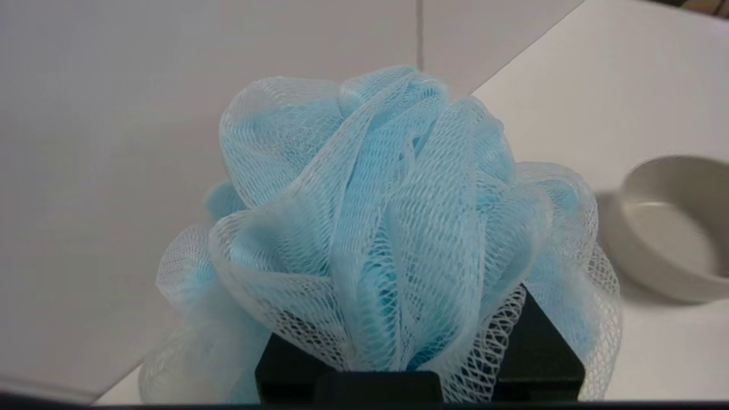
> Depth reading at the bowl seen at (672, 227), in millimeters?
320 millimetres.
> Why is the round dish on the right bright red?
The round dish on the right isn't red; it's a pale greyish beige.
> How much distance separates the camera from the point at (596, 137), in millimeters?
398 millimetres.
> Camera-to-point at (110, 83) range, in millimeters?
202 millimetres.
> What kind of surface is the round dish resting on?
It's resting on a plain, smooth white surface.
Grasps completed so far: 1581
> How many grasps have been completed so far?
So far, 1581 grasps have been completed.
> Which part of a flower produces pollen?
The anther, part of the stamen
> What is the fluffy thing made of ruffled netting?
A mesh bath pouf
